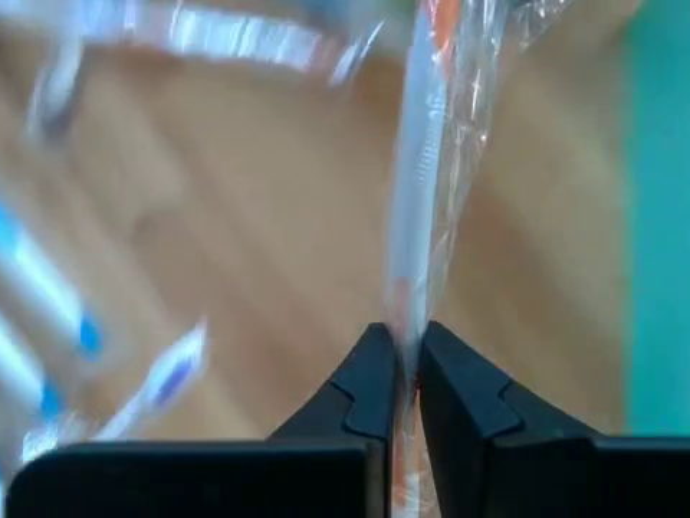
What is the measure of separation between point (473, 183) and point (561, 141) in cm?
5.2

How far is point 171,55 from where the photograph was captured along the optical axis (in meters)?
0.232

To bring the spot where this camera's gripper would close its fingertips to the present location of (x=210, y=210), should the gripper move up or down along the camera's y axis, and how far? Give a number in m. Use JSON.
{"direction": "up", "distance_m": 0.041}

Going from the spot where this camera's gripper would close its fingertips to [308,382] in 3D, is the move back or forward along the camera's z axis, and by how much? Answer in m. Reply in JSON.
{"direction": "forward", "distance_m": 0.110}

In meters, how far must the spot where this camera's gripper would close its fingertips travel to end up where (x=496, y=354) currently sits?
0.130

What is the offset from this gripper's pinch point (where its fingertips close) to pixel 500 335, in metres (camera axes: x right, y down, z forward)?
(0.060, 0.019, 0.114)

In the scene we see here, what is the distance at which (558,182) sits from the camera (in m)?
0.232

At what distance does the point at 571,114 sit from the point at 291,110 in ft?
0.473

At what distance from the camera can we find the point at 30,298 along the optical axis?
217 mm

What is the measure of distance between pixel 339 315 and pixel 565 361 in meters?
0.112

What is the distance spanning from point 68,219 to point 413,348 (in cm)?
19.6

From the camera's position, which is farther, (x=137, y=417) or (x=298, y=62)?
(x=298, y=62)

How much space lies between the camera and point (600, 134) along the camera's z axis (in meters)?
0.235

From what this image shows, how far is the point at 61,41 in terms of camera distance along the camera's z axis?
230 millimetres

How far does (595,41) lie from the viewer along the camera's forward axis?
0.240 m

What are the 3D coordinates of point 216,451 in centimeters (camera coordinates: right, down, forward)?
(-1.0, 1.4, 3.5)

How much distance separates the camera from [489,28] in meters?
0.238

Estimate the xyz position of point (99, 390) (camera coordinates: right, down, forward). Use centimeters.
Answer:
(-11.1, 6.0, 21.5)

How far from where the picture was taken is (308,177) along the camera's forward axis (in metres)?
0.229

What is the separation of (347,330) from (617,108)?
181 millimetres

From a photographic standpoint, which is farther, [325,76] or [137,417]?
[325,76]

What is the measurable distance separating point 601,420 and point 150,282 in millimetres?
225

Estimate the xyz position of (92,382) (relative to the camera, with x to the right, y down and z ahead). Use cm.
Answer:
(-11.4, 5.6, 21.5)

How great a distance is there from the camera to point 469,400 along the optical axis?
68 mm
